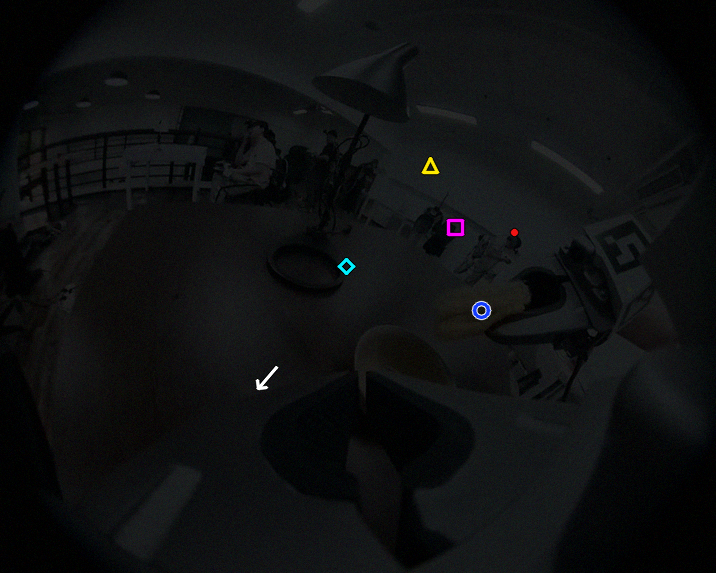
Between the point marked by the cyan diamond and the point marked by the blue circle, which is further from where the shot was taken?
the point marked by the cyan diamond

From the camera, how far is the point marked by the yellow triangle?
10.6 feet

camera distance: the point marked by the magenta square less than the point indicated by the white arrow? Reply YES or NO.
NO

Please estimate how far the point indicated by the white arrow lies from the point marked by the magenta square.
13.4 feet

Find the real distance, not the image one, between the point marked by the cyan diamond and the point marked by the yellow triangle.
14.2 feet

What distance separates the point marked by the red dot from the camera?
8.4 feet

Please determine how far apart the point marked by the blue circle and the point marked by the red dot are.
13.0 feet

